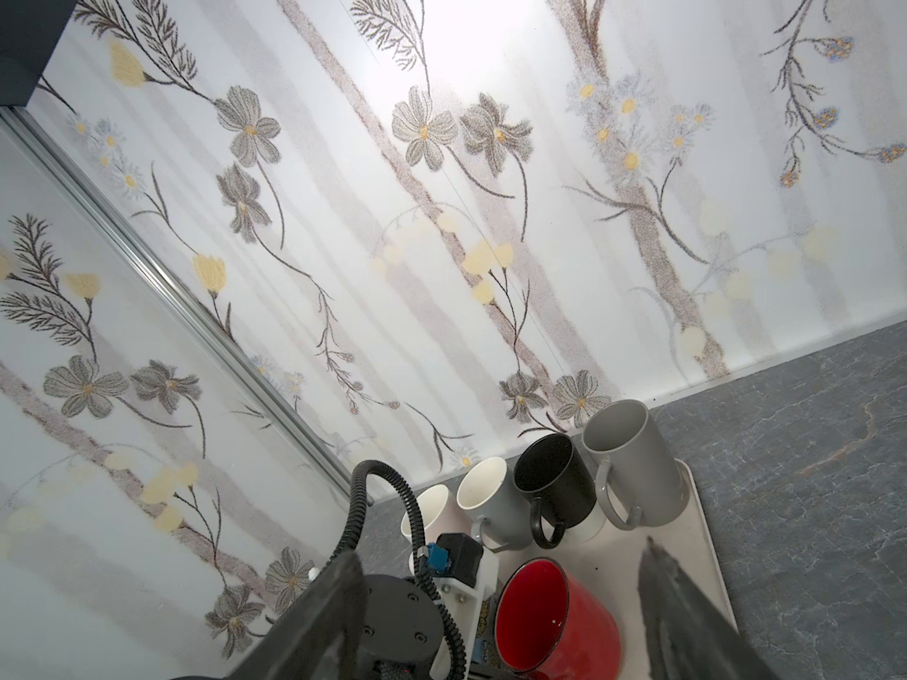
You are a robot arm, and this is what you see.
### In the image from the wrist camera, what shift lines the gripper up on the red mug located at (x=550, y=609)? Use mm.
right: 53 mm; down: 305 mm

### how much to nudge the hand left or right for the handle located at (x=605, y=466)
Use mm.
right: 115 mm

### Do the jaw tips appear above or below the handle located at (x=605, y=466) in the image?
below

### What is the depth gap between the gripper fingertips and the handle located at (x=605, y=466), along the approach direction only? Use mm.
~266 mm

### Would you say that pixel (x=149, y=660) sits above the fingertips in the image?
no

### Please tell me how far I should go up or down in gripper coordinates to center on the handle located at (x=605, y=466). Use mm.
down: 205 mm

